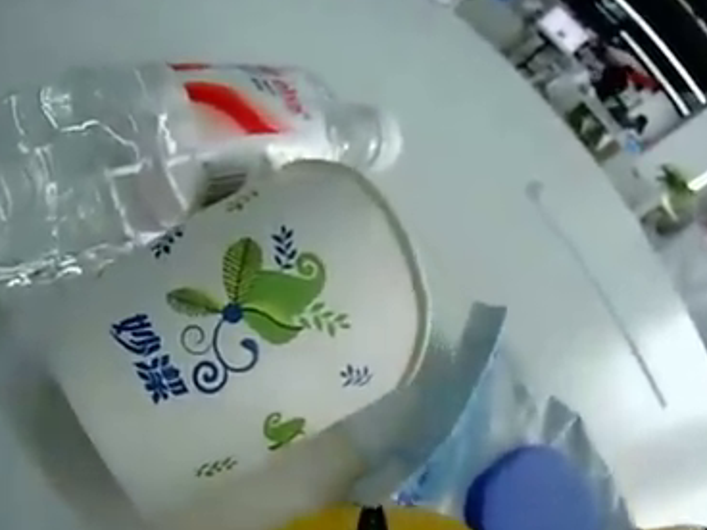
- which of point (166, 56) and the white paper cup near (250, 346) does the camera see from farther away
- Point (166, 56) is the farther one.
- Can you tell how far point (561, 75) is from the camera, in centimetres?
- Point (561, 75) sits about 263 centimetres away.
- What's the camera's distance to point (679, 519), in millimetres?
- 263 millimetres or so.
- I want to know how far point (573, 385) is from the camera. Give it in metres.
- I'd say 0.24 metres.
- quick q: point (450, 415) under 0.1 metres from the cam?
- Nope
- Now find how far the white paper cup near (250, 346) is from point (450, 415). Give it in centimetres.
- Close to 11 centimetres.
